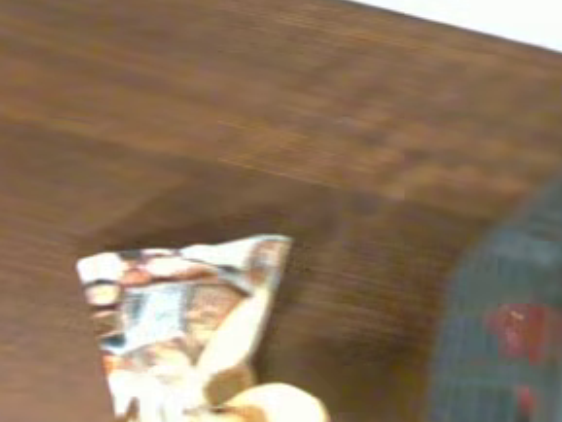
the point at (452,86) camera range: 481 millimeters
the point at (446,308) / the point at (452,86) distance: 172 millimeters
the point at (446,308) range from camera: 439 millimeters
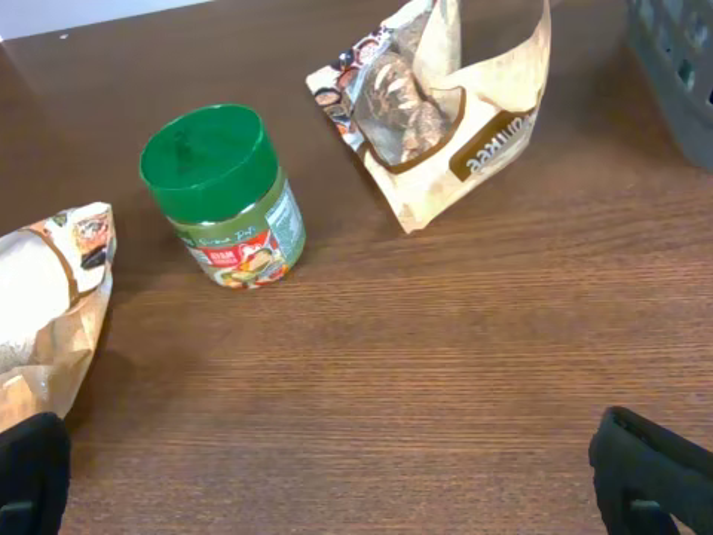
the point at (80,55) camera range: 549 millimeters
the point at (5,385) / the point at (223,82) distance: 327 millimeters
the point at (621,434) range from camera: 87 millimeters
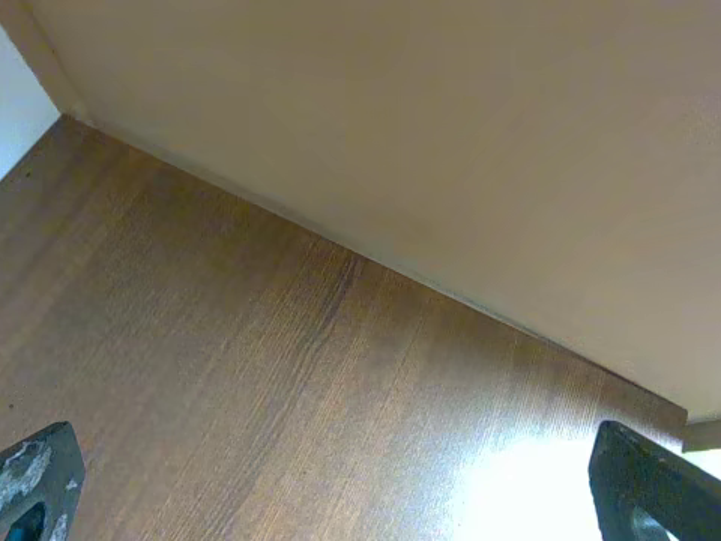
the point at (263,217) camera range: 562 millimeters
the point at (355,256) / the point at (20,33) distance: 403 millimeters
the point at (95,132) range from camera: 581 millimeters
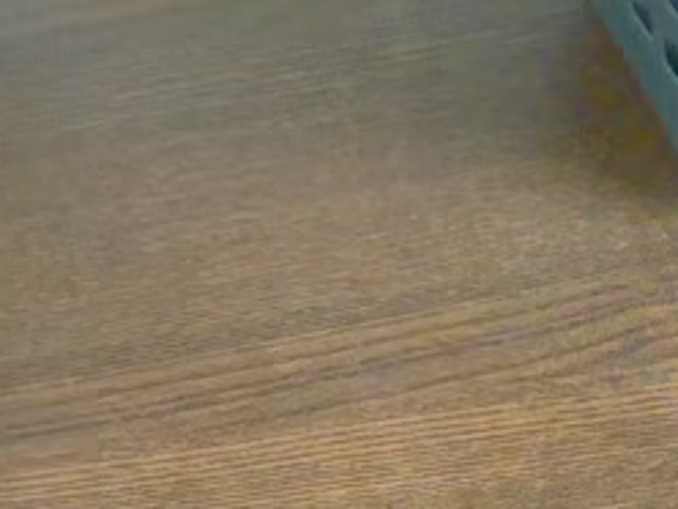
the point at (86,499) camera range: 264 millimeters
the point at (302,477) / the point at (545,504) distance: 69 millimeters
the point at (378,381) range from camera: 282 millimeters
